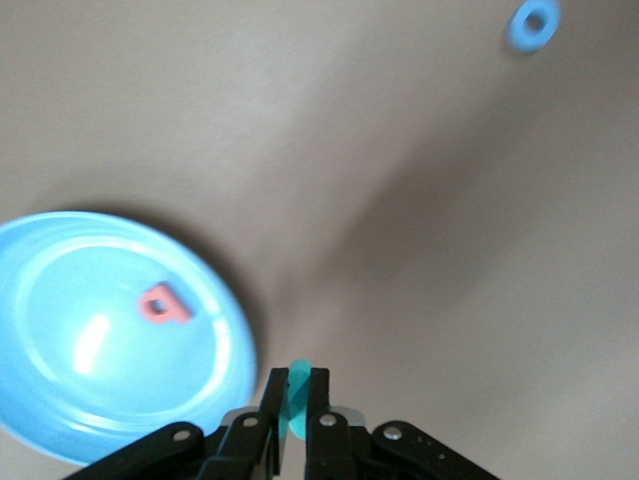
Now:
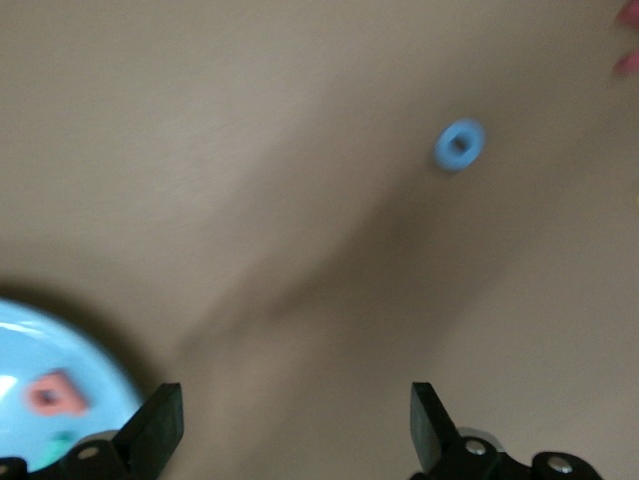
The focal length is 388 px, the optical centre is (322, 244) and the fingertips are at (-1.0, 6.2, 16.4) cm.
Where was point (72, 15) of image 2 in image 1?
out of view
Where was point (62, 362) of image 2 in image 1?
[166, 276]
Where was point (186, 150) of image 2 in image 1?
[258, 60]
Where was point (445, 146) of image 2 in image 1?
[519, 26]
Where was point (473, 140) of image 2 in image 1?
[549, 16]
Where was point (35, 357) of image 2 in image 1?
[142, 273]
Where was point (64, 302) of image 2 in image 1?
[161, 222]
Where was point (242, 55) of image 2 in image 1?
out of view
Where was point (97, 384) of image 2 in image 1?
[196, 295]
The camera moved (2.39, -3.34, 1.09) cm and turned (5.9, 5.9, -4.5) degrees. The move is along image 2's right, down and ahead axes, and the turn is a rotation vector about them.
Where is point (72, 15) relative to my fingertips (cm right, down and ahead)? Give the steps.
Same point in image 1: out of view, so can't triangulate
Depth ≈ 19.7 cm
Right of the camera = (x − centre x) × depth ÷ focal length = (72 − 322) × 19.7 ÷ 388 = -12.7 cm
Down from the camera = (y − centre y) × depth ÷ focal length = (15 − 244) × 19.7 ÷ 388 = -11.6 cm
Offset = (right, down, depth) − fingertips = (-12.7, -11.6, 19.7) − (-1.0, 6.2, 16.4) = (-11.7, -17.8, 3.3) cm
Would closing now pinch that exact spot? no
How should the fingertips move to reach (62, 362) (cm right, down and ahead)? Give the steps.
Same point in image 1: (166, 276)
Lens distortion: small
With the camera's turn undone = (166, 276) rotated by (-5.9, -5.9, 4.5) degrees = (111, 304)
Disparity in y = 304 − 362 = -58 px
Pixels from centre = 304 − 244 = 60 px
Depth = (focal length × move down − pixels from centre × move ahead) ÷ disparity = (388 × (-3.34) − 60 × 1.09) ÷ (-58) = (-1295.92 − 65.4) ÷ (-58) = -1361.32 ÷ (-58) = 23.5 cm
Right of the camera ≈ -15.9 cm
Down from the camera ≈ 7.3 cm
Offset = (right, down, depth) − fingertips = (-15.9, 7.3, 23.5) − (-1.0, 6.2, 16.4) = (-14.9, 1.1, 7.1) cm
Would closing now pinch that exact spot? no
